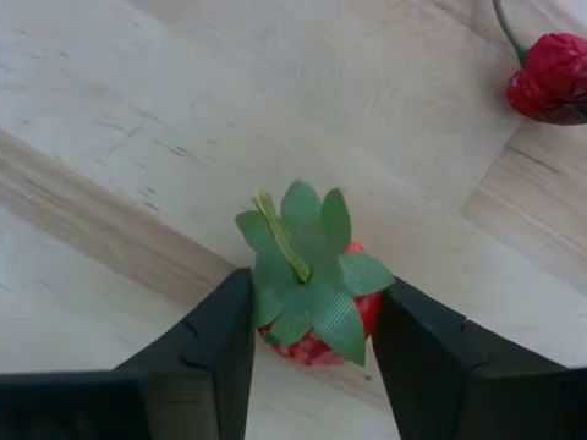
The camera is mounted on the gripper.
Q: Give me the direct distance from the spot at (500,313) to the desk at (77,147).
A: I get 131 millimetres.
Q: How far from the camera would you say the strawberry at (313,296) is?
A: Depth: 91 millimetres.
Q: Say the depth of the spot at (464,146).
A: About 110 millimetres.
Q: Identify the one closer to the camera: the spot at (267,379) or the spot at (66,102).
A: The spot at (66,102), by the look of it.
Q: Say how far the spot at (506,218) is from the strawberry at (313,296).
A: Close to 64 millimetres.
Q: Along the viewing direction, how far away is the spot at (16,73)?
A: I'd estimate 100 millimetres.
